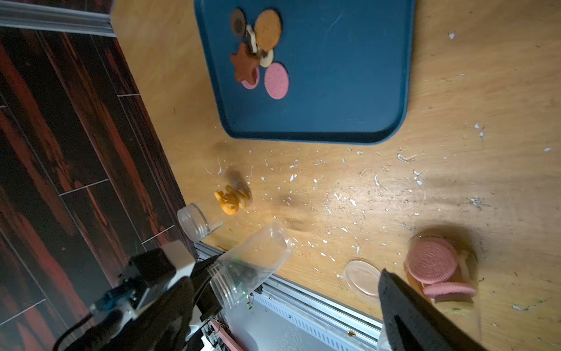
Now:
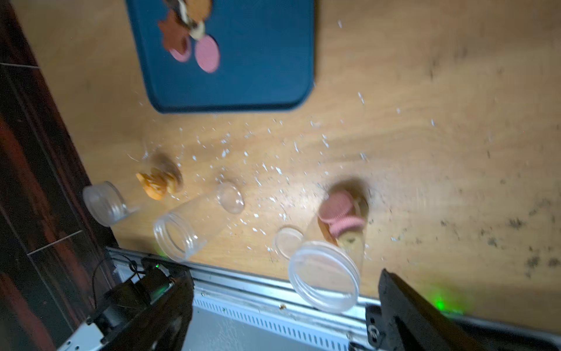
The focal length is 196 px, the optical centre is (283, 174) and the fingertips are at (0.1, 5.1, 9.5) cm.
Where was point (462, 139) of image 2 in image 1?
out of view
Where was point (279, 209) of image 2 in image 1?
[351, 241]
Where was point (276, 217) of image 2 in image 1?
[348, 248]
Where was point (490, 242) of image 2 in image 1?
out of view
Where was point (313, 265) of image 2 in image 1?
out of view
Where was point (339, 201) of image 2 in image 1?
[436, 256]
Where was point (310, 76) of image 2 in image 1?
[401, 106]
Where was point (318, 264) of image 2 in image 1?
out of view
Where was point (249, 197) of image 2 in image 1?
[317, 223]
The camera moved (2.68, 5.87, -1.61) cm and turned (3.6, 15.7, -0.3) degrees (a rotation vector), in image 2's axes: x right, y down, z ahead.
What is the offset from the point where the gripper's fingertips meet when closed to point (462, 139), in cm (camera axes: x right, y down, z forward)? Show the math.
Match in image 1: out of view, so can't triangulate
Depth ~ 19.7 cm
Right of the camera ~ 17.9 cm
Down from the camera ~ -3.2 cm
From the fingertips = (right, down, depth) - fingertips = (17.9, -3.2, 19.7) - (0.1, 5.1, 9.5) = (17.8, -8.3, 10.2) cm
Between the fingers? no
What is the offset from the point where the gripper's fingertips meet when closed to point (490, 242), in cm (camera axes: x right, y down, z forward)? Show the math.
Match in image 1: out of view, so can't triangulate
Depth ~ 21.2 cm
Right of the camera ~ 22.3 cm
Down from the camera ~ 6.9 cm
From the fingertips = (right, down, depth) - fingertips = (22.3, 6.9, 21.2) - (0.1, 5.1, 9.5) = (22.2, 1.8, 11.7) cm
Between the fingers? no
